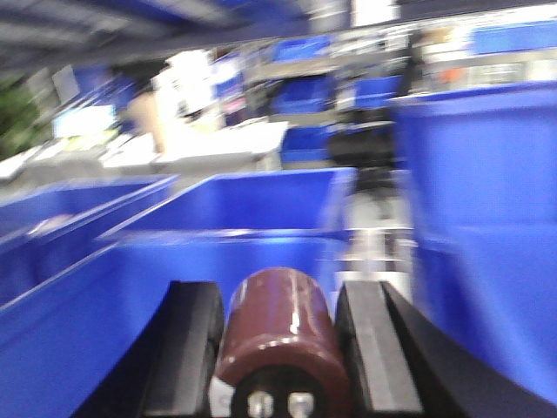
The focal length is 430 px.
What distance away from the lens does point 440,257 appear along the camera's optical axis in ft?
1.747

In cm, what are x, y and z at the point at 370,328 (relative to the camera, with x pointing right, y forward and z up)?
(2.1, 10.0, -3.0)

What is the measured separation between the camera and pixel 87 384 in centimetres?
54.5

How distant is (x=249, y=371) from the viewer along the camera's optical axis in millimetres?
91

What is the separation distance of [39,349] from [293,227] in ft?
2.104

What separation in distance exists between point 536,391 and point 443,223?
28.9 cm

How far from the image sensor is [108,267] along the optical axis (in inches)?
23.19

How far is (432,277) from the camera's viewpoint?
547 mm

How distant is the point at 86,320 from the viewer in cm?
54.5

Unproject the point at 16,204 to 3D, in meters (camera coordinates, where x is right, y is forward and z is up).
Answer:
(-0.620, 1.036, -0.018)

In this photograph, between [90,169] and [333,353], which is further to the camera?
[90,169]

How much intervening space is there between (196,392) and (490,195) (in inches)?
19.85

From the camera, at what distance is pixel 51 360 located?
490mm

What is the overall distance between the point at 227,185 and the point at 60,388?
24.42 inches

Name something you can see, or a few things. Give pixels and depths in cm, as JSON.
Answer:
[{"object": "dark brown cylindrical capacitor", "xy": [278, 334], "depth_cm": 9.6}, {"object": "tall blue bin wall", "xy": [486, 230], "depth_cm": 48.9}]

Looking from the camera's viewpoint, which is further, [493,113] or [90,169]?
[90,169]

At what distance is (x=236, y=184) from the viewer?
105.0cm

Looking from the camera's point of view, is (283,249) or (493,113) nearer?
(493,113)
